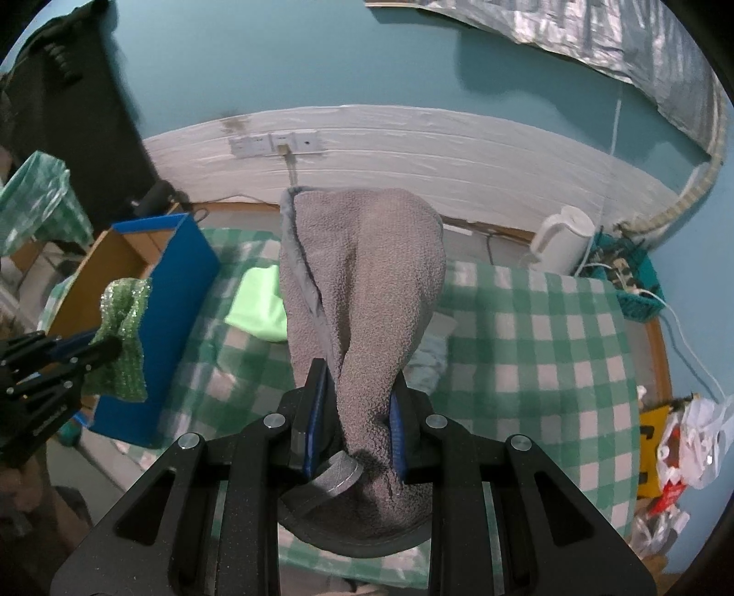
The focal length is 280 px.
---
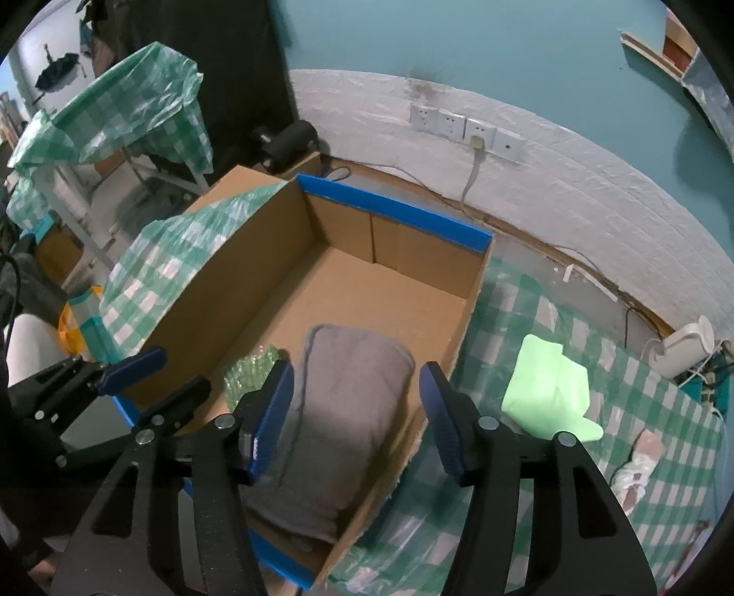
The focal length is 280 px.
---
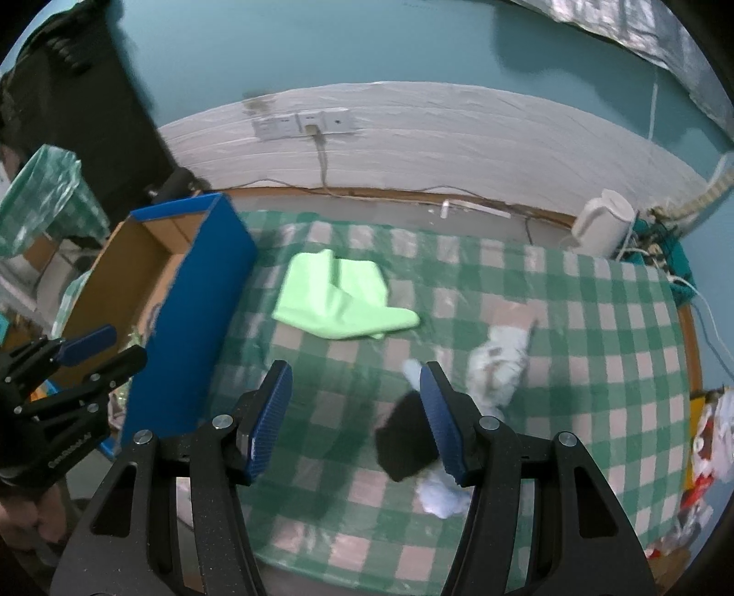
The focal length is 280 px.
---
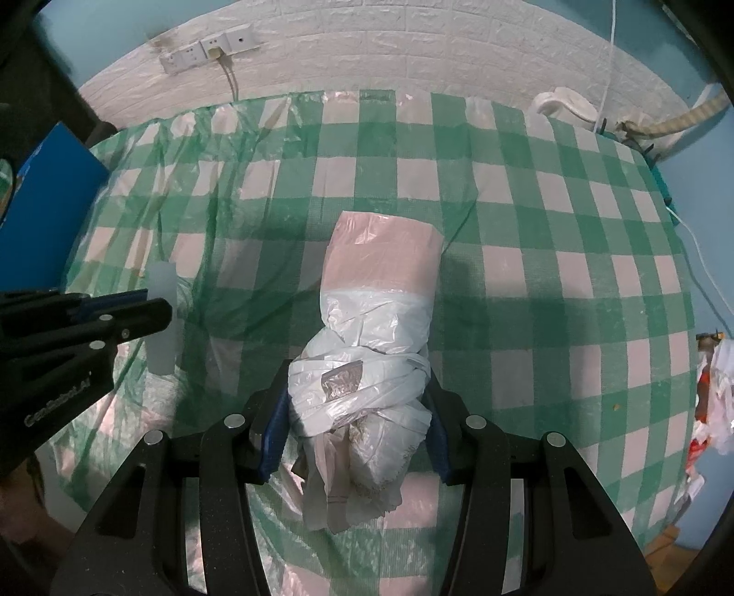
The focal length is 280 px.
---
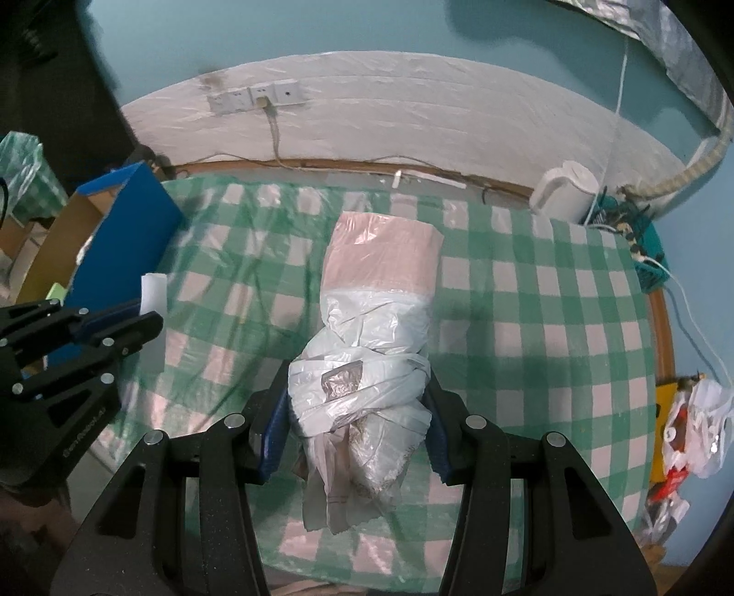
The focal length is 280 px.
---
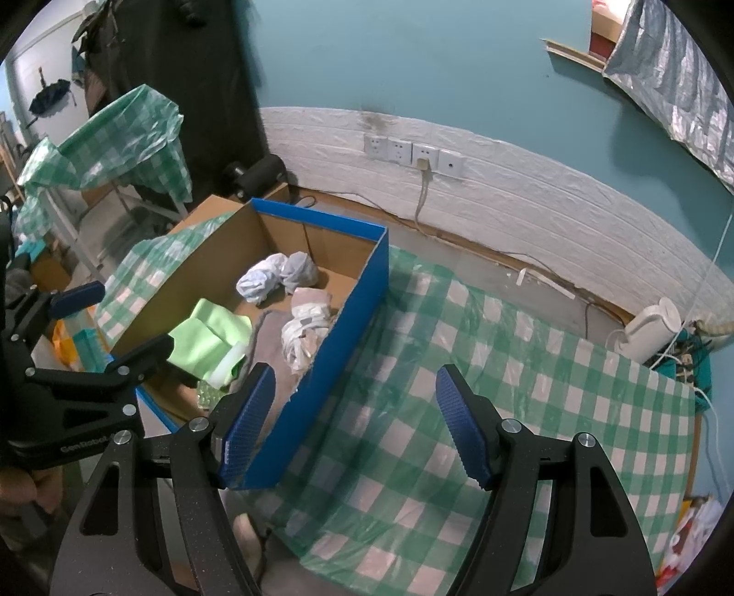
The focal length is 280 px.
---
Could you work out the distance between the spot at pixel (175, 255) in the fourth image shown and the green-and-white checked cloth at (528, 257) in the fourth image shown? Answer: 25.2 cm.
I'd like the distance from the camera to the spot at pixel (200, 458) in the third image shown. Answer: 5.8 cm.
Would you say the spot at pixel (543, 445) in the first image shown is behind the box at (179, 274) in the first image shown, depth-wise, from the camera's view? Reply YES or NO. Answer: NO.
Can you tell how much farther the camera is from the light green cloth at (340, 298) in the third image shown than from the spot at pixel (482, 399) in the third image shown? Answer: 8.7 cm.
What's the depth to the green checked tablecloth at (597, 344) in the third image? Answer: 24.6 cm.
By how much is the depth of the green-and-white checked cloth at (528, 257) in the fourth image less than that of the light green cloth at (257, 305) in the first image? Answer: 17.9 cm.
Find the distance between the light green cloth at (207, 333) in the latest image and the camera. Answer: 32.3 cm.
